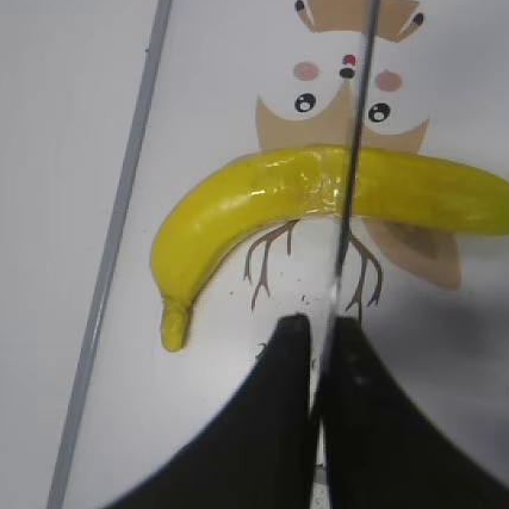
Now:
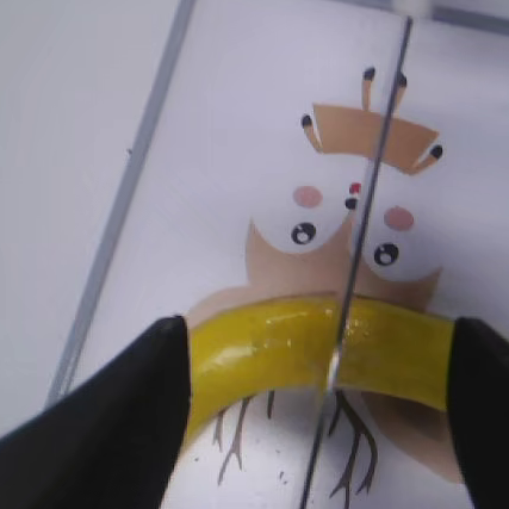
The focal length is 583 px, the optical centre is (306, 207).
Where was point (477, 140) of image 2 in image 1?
[452, 5]
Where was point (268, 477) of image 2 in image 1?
[293, 301]
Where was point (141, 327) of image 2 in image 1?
[176, 192]
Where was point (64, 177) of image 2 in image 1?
[97, 75]
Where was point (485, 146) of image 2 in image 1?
[460, 9]
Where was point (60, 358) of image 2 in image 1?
[112, 224]
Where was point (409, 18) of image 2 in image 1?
out of view
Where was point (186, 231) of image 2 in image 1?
[205, 110]
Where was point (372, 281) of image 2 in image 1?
[369, 137]
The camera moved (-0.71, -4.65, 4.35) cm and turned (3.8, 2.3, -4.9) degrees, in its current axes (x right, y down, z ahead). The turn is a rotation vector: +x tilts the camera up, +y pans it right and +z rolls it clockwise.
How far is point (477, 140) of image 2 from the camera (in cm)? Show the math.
Match in image 1: (452, 5)
Lens distortion: small
Corrected for the turn = (452, 5) rotated by (-3.8, -2.3, 4.9) degrees = (439, 61)
Parallax in y = 61 - 140 = -79 px
Pixels from centre = 61 - 207 = -146 px
Depth = (focal length * move down - pixels from centre * move ahead) / parallax = (583 * (-4.65) - (-146) * 4.35) / (-79) = (-2710.95 - (-635.1)) / (-79) = -2075.85 / (-79) = 26.3 cm
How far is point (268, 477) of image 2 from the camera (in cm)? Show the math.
Match in image 1: (293, 301)
Lens distortion: small
Corrected for the turn = (293, 301) rotated by (-3.8, -2.3, 4.9) degrees = (259, 339)
Parallax in y = 339 - 477 = -138 px
Pixels from centre = 339 - 207 = 132 px
Depth = (focal length * move down - pixels from centre * move ahead) / parallax = (583 * (-4.65) - 132 * 4.35) / (-138) = (-2710.95 - 574.2) / (-138) = -3285.15 / (-138) = 23.8 cm
